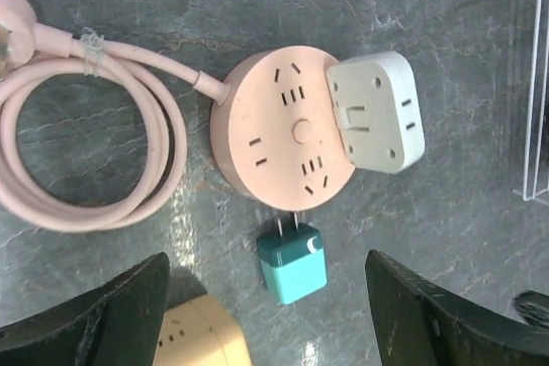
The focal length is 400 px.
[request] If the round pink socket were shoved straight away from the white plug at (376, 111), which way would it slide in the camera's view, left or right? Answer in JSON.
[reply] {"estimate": "left"}
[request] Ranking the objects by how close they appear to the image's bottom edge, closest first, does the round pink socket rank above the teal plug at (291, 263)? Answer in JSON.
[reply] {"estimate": "no"}
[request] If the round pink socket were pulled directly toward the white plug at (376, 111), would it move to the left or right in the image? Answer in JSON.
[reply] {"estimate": "right"}
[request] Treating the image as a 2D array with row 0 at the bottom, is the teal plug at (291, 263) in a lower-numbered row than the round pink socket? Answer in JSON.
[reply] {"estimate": "yes"}
